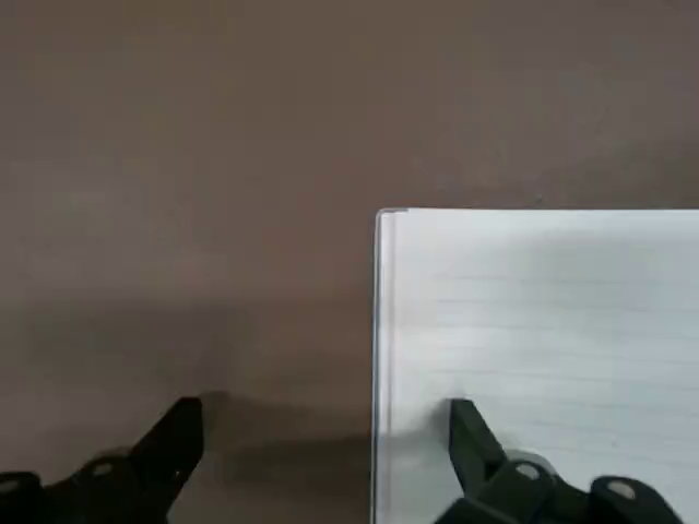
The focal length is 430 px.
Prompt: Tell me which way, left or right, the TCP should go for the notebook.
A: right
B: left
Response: A

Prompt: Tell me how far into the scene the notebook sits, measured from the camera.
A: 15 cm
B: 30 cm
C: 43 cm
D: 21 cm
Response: A

